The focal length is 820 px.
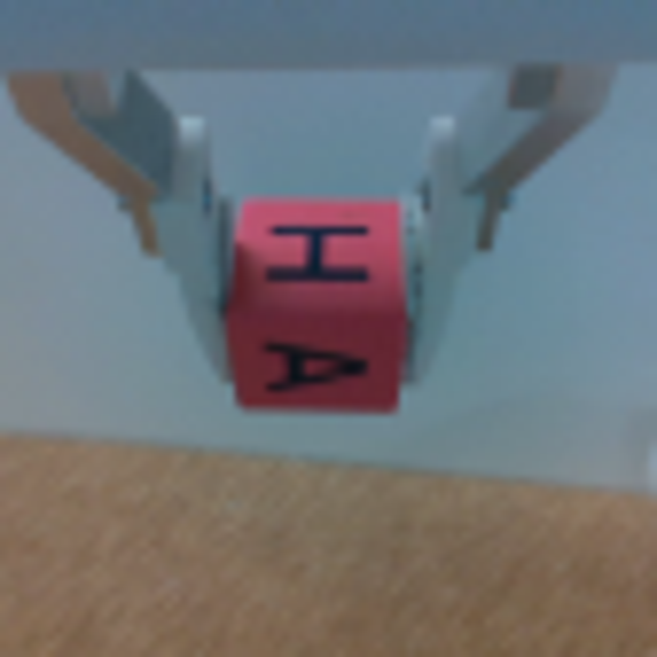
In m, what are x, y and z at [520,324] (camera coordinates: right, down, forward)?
(0.091, -0.003, 0.407)

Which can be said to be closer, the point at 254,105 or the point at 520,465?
the point at 254,105

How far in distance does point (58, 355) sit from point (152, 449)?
0.225 ft

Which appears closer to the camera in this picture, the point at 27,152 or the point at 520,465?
the point at 27,152

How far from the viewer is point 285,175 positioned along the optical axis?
378 mm

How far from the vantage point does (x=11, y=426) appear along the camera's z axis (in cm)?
43.7

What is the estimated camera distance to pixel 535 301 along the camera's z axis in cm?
39.9

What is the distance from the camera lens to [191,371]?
42.9cm

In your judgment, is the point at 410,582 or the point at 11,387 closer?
the point at 410,582

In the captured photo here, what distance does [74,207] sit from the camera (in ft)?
1.28

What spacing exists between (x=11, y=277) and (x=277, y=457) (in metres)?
0.16

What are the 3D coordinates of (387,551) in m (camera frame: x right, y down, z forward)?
(0.024, 0.107, 0.397)

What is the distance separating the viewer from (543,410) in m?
0.44

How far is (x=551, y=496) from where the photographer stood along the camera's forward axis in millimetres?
439

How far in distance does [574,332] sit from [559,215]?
0.221 ft

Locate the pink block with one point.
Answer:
(324, 316)

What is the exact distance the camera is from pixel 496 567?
15.67 inches

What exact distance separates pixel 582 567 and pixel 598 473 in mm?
64
